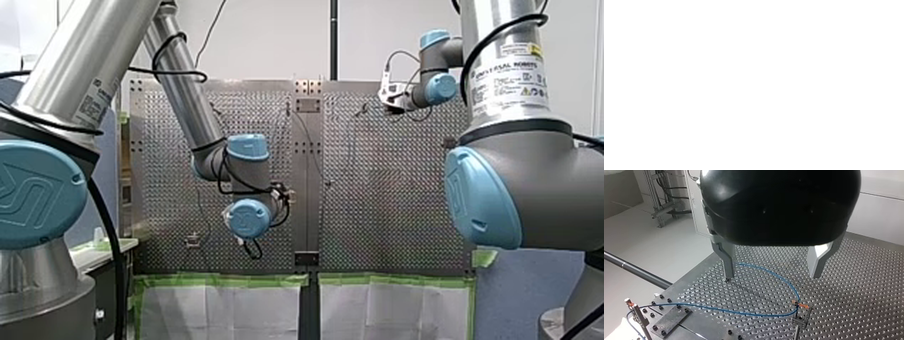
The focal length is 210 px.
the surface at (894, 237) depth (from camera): 1.23 m
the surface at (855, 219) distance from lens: 1.30 m
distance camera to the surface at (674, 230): 2.28 m
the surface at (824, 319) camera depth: 0.58 m
